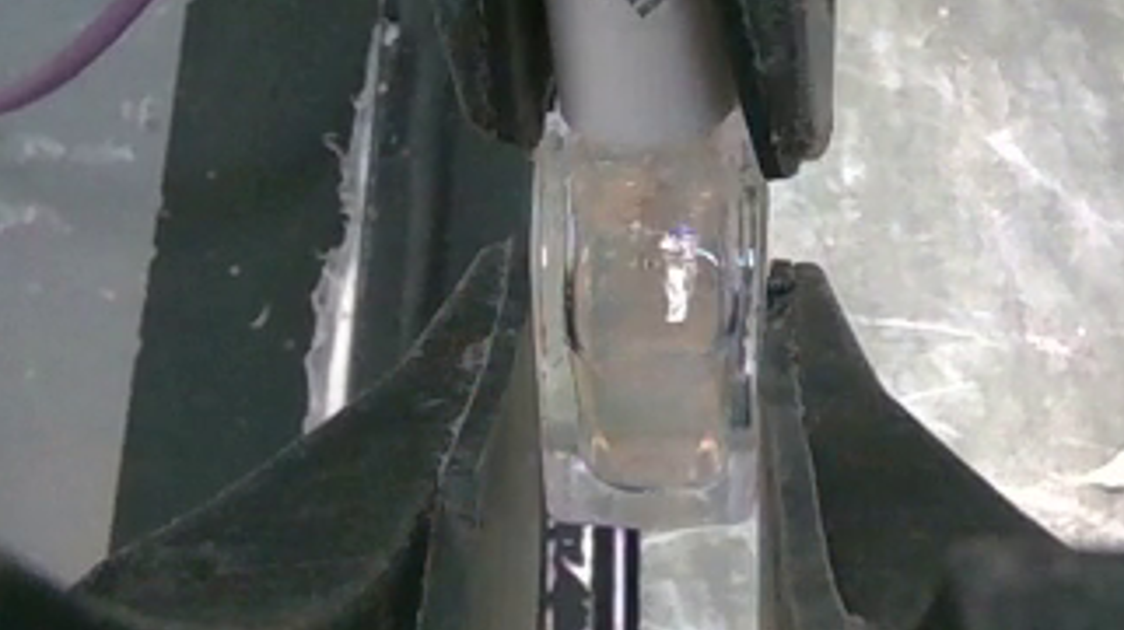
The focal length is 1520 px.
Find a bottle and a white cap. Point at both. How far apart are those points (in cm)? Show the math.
Bottle: at (649, 194), depth ~ 12.5 cm
White cap: at (639, 54), depth ~ 11.9 cm
Gap across the image ~ 1.1 cm
Depth gap = 12.5 - 11.9 = 0.6 cm
Total distance = sqrt(gap across the image**2 + depth gap**2) = sqrt(1.1**2 + 0.6**2) = 1.3 cm
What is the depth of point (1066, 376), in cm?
35.5
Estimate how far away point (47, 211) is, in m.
0.403
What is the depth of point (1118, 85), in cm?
38.6
